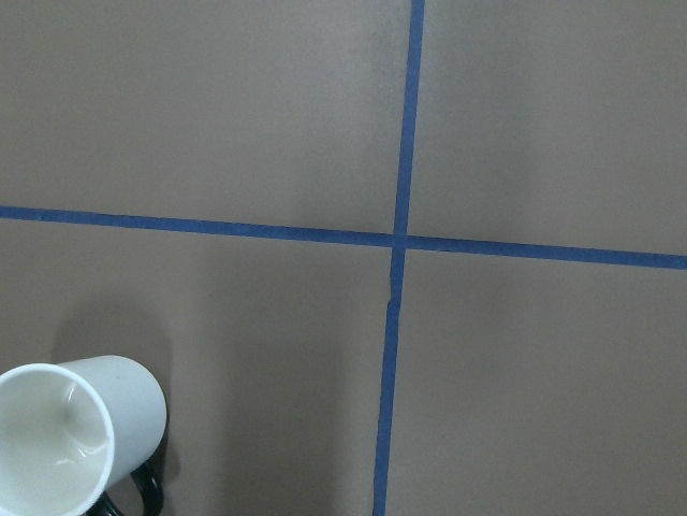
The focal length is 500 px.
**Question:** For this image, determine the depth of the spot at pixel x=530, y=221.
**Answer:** About 14.4 in

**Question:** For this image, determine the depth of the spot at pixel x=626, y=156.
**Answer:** About 14.3 in

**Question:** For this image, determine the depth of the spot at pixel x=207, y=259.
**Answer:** About 15.2 in

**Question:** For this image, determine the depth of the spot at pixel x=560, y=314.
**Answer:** About 14.2 in

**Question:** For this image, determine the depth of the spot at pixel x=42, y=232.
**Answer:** About 15.7 in

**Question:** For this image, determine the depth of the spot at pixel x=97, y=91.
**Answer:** About 15.9 in

